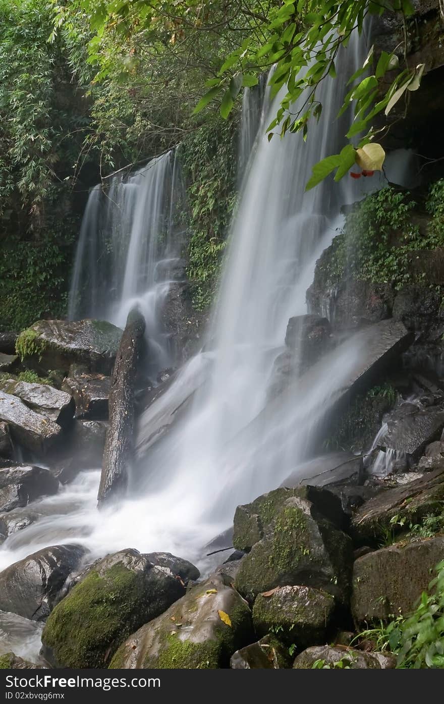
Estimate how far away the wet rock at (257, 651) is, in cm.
321.2
